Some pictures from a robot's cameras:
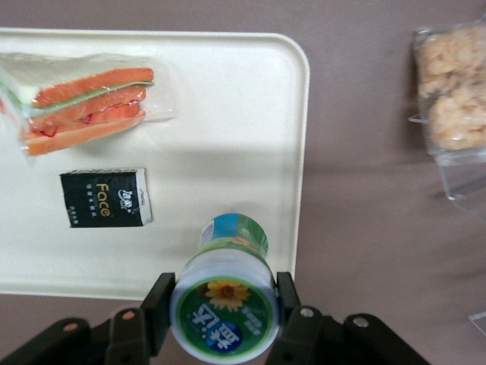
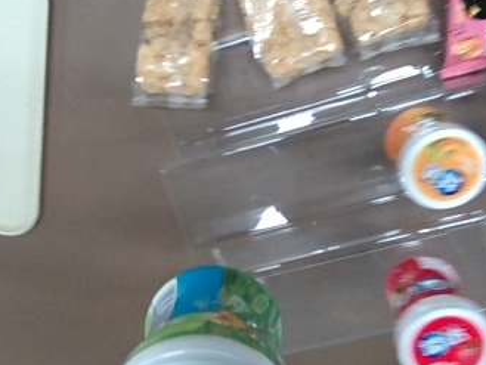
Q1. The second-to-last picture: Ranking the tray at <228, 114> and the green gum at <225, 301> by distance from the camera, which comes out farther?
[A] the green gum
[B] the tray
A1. B

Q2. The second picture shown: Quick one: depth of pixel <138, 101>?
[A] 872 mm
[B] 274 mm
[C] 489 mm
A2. C

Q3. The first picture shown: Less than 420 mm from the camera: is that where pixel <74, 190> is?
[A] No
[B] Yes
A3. B

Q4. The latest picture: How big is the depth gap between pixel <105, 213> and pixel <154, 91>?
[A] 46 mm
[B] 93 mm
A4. B

